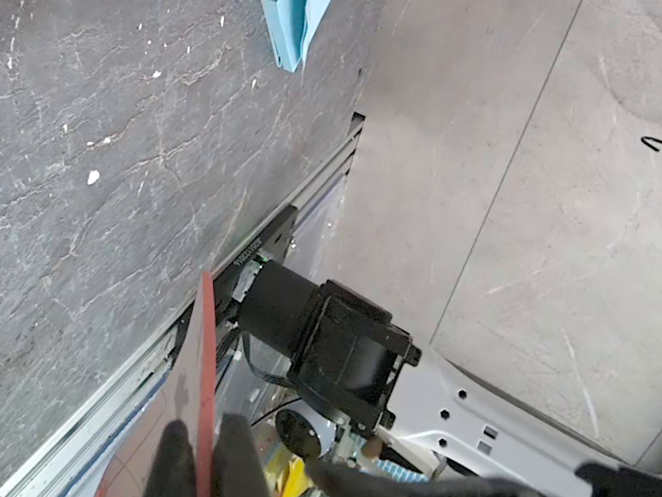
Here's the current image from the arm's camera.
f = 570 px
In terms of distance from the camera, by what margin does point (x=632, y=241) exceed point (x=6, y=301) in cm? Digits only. 48.5
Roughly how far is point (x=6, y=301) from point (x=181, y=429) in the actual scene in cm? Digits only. 16.5
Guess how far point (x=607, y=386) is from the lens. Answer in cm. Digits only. 79.7
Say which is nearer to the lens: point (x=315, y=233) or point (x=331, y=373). point (x=331, y=373)
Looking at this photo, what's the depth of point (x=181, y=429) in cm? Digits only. 9.6
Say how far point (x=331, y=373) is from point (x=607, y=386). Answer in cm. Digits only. 46.2
